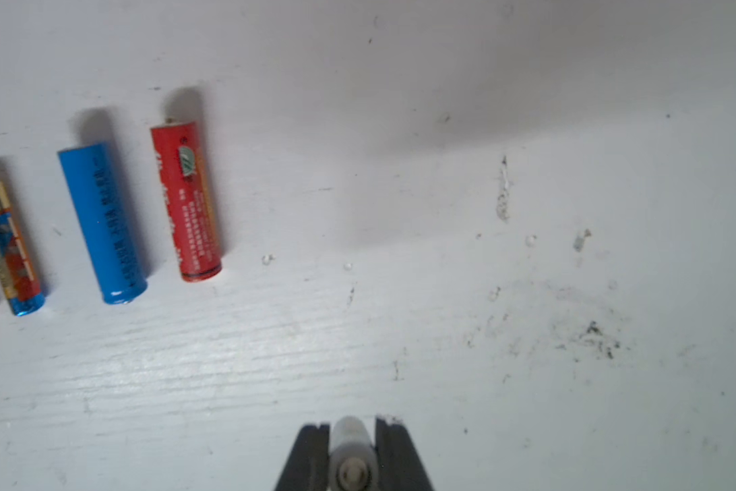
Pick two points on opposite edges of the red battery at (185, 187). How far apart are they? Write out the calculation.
Real size ~ 4.6 cm
Edges: (172, 123), (205, 280)
Size in the image = sqrt((205 - 172)**2 + (280 - 123)**2) = 160 px
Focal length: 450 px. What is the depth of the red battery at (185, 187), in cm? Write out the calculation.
Distance = focal length * real size / size in the image = 450 * 4.6 / 160 = 12.9 cm
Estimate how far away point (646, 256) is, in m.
0.158
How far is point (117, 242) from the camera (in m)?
0.141
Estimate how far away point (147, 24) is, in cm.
13.7
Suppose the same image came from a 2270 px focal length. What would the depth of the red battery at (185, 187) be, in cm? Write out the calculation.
Distance = focal length * real size / size in the image = 2270 * 4.6 / 160 = 65.3 cm
